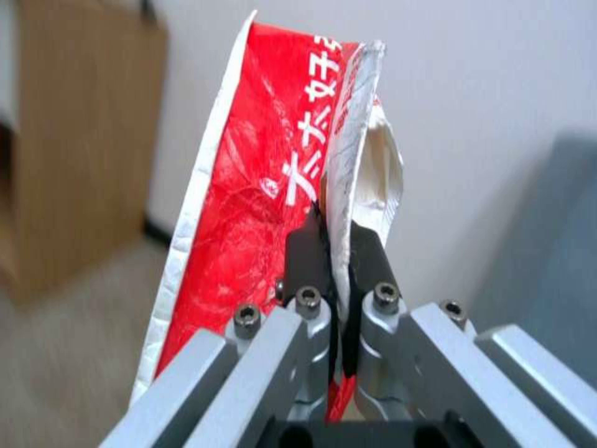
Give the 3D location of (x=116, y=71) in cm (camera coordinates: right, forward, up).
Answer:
(-37.4, 61.2, 23.6)

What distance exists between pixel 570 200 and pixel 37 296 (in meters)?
0.923

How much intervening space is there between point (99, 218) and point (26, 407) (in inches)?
13.48

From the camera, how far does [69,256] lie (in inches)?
25.18

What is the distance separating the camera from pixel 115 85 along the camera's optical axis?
2.044ft

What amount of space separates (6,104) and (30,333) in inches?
10.99

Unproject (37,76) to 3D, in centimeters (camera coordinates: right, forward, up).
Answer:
(-41.6, 47.6, 17.8)

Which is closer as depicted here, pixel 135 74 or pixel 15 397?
pixel 15 397

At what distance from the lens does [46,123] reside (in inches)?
20.15

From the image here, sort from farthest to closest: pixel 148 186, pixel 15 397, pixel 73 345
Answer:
1. pixel 148 186
2. pixel 73 345
3. pixel 15 397

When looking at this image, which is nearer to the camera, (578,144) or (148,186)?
(578,144)

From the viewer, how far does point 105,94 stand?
23.81 inches

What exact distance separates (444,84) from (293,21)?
32.7cm

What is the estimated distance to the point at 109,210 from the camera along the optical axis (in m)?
0.717

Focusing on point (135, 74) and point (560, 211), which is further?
point (135, 74)

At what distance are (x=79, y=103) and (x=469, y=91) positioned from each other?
74.7cm

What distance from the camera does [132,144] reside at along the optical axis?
2.363ft

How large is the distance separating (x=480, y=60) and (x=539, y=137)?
6.37 inches

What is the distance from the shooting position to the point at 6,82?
456mm

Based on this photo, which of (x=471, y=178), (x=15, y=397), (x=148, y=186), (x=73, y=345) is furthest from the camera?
(x=148, y=186)

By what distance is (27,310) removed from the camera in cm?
53.2

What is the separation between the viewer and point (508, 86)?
1.902ft

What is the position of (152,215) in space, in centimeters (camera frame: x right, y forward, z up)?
(-40.0, 81.6, 2.1)
